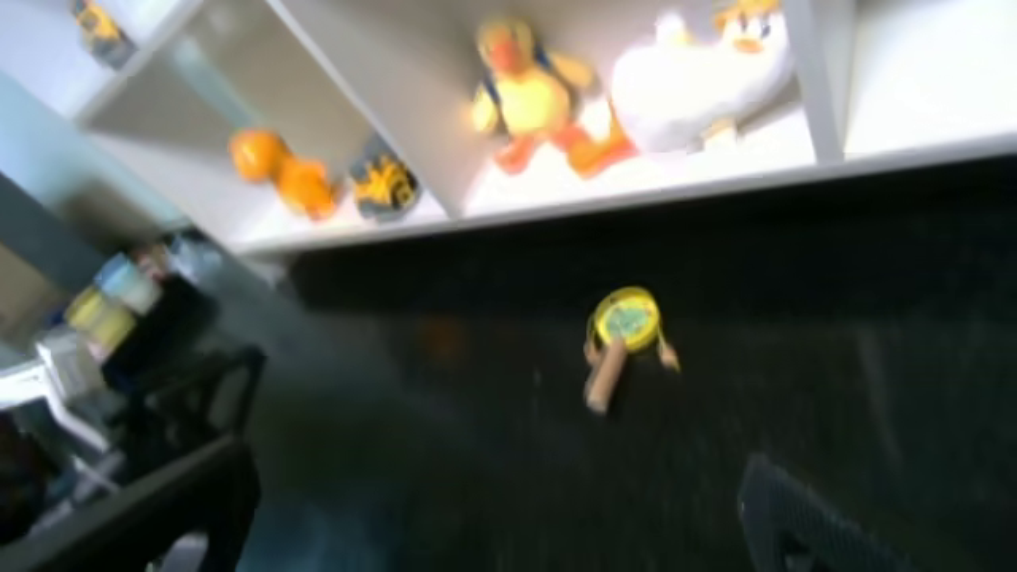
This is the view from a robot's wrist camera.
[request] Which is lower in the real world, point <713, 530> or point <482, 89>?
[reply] point <713, 530>
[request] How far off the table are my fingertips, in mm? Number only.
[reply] 236
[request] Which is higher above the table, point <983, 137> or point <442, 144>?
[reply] point <442, 144>
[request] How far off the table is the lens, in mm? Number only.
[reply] 313
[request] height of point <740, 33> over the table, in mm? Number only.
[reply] 155
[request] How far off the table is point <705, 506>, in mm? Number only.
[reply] 0
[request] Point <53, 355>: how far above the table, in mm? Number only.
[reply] 246
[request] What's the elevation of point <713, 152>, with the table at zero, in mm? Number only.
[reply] 90
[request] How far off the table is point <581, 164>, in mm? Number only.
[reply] 102
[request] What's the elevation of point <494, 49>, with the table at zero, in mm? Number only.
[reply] 187
